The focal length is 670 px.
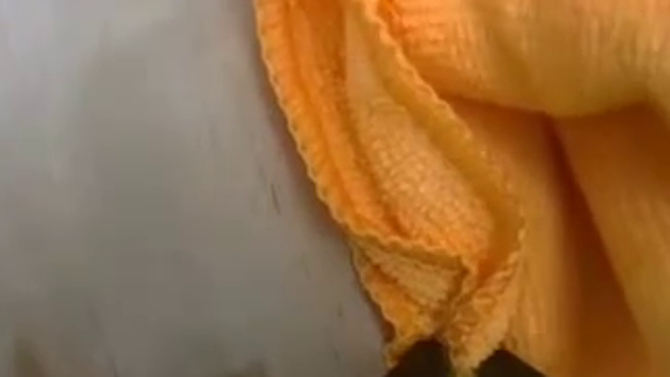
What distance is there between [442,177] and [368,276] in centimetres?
2.0

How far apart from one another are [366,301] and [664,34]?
5.8 cm

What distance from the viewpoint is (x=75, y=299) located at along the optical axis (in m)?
0.089

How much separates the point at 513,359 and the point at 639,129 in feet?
0.126

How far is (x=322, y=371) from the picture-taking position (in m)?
0.103

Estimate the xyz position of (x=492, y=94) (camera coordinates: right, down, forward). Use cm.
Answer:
(2.3, -1.4, 9.7)

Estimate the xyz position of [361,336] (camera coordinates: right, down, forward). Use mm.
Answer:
(4, 24, 107)

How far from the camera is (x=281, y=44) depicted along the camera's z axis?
0.102 metres

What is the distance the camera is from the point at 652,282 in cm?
9.2

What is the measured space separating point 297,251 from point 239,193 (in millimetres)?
12

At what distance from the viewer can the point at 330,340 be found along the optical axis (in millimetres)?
104

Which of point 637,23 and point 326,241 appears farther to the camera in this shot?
point 326,241

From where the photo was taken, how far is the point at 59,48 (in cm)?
9.3

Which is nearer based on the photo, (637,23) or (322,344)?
(637,23)

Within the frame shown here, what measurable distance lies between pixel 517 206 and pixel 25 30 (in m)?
0.069

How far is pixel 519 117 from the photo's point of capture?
10.5 cm

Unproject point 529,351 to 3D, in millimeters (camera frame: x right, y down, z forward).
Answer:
(31, 26, 102)

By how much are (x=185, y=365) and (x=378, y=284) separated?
0.031m

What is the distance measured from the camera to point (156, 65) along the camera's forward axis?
9.9 centimetres

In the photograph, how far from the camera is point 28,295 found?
8.7 cm
